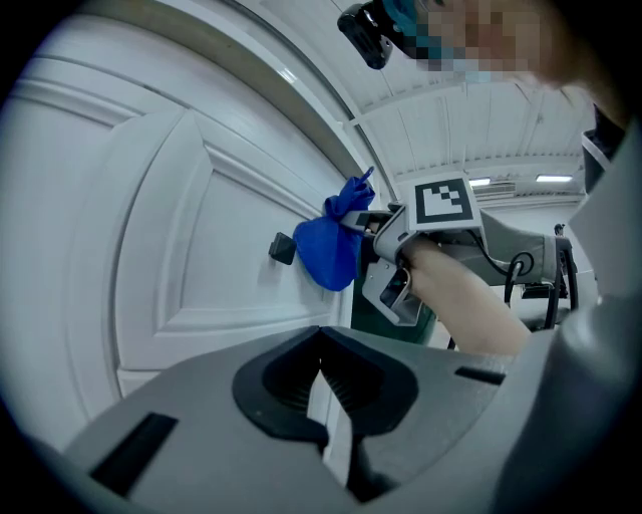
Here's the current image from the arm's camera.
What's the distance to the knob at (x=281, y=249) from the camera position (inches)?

6.1 in

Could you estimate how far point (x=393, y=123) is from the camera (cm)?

185.6 cm

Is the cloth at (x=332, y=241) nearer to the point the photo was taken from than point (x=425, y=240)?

No

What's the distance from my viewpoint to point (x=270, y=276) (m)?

0.164 m

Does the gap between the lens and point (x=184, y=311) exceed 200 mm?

No

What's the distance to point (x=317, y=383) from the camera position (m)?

0.204 m

